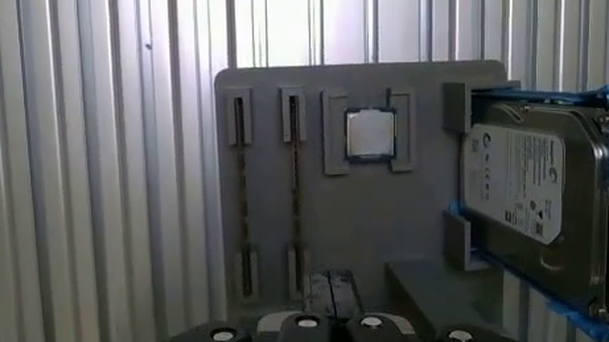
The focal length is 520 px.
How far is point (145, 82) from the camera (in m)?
0.36
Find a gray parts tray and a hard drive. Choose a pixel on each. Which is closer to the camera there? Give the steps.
Gray parts tray: pixel (338, 155), depth: about 36.1 cm
Hard drive: pixel (550, 163), depth: about 26.7 cm
Comparison: 26.7 < 36.1
Closer to the camera: hard drive
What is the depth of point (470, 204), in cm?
35.7
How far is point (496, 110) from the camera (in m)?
0.32
